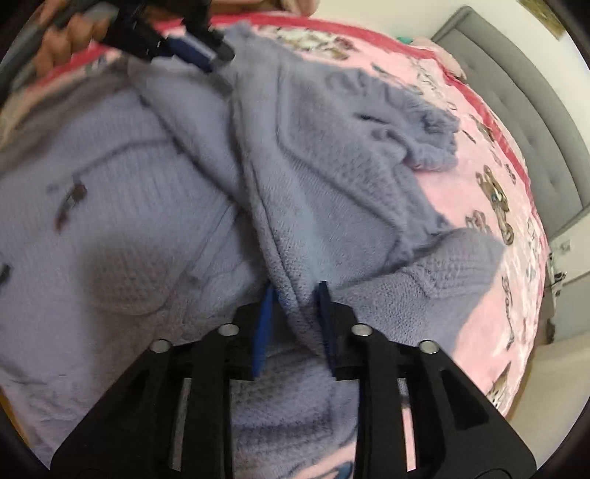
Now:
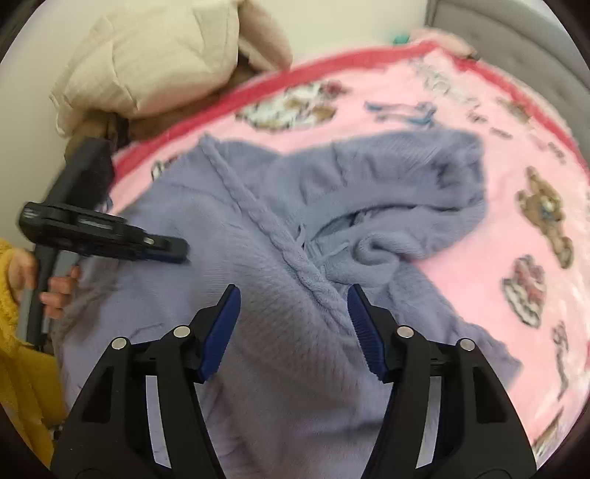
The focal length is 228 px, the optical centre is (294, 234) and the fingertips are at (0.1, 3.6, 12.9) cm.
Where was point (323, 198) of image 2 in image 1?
[346, 95]
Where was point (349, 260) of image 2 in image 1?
[371, 137]
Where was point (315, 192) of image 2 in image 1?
[341, 90]
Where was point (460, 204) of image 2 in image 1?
[442, 146]
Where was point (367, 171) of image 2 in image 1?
[383, 93]
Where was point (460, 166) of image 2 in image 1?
[445, 124]
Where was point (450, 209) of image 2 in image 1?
[435, 146]
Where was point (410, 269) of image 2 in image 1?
[408, 166]
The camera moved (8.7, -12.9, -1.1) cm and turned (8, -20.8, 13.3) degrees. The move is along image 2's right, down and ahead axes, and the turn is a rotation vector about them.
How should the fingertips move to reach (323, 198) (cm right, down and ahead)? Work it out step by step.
Match in image 1: (346, 95)
Lens distortion: too large to triangulate
Depth ≈ 25.6 cm
Right of the camera = (x - centre x) * depth / focal length = (323 - 294) * 25.6 / 228 = 3.3 cm
Down from the camera = (y - centre y) * depth / focal length = (198 - 234) * 25.6 / 228 = -4.0 cm
From the fingertips = (right, down, depth) - fingertips = (3.3, -4.0, 25.6) - (0.1, 3.6, 12.9) = (3.2, -7.6, 12.7) cm
Between the fingers? no
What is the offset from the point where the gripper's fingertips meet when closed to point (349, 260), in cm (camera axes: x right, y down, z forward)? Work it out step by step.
Match in image 1: (371, 137)
Lens distortion: too large to triangulate
Depth ≈ 21.0 cm
Right of the camera = (x - centre x) * depth / focal length = (349 - 294) * 21.0 / 228 = 5.1 cm
Down from the camera = (y - centre y) * depth / focal length = (260 - 234) * 21.0 / 228 = 2.4 cm
From the fingertips = (right, down, depth) - fingertips = (5.1, 2.4, 21.0) - (0.1, 3.6, 12.9) = (5.0, -1.2, 8.1) cm
Between the fingers? no
